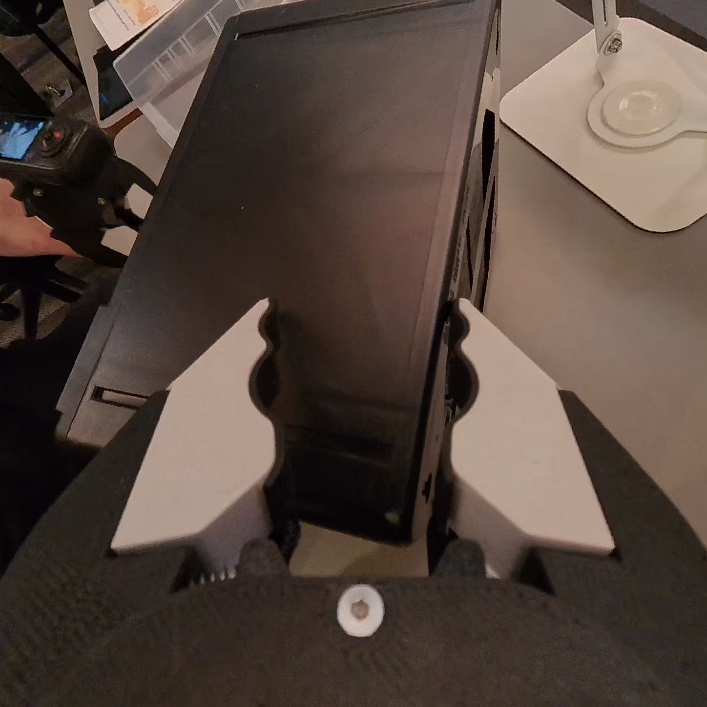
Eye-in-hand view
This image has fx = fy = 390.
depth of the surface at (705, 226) Along the camera's viewing axis, the surface at (705, 226) is 30.9 centimetres out.
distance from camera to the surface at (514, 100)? The surface at (514, 100) lies at roughly 40.0 centimetres from the camera.
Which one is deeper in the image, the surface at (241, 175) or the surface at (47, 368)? Seen from the camera, of the surface at (47, 368) and the surface at (241, 175) the further one is the surface at (47, 368).
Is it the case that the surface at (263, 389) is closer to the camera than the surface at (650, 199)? yes
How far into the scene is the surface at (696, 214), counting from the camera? The surface at (696, 214) is at a depth of 31.1 centimetres.
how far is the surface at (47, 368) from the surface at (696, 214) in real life Between the surface at (696, 214) and the surface at (47, 368), the distance is 68.9 centimetres.
